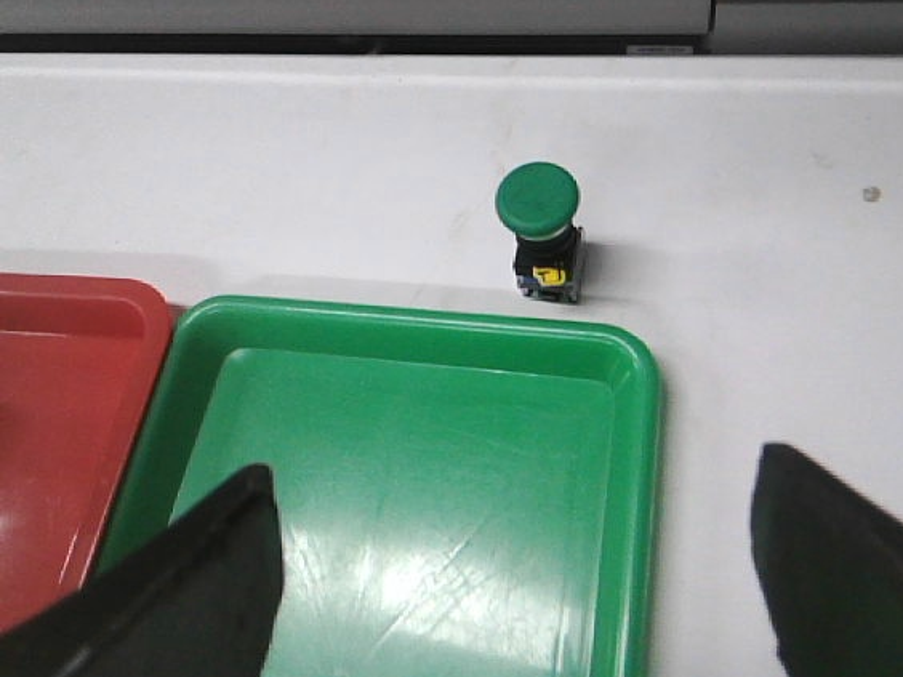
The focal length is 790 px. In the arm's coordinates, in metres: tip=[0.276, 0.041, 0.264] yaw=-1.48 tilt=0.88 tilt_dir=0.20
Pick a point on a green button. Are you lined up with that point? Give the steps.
Green button: pixel (543, 231)
Going straight down, the gripper lands at: (607, 662)
Gap right in the image ≈ -0.013 m
Gap up in the image ≈ 0.167 m
Image right, in the arm's axes = (cos(yaw), sin(yaw)) = (cos(-1.48), sin(-1.48)) = (0.091, -0.996)
Image up, in the arm's axes = (-sin(yaw), cos(yaw)) = (0.996, 0.091)
Move = gap right * image right + gap up * image up = -0.013 * (0.091, -0.996) + 0.167 * (0.996, 0.091) = (0.165, 0.028) m
New position = tip + move = (0.276, 0.041) + (0.165, 0.028) = (0.441, 0.069) m
Distance to move = sqrt(0.165^2 + 0.028^2) = 0.167 m
Lined up (within 0.02 m)? 0.167 >= 0.02, so no
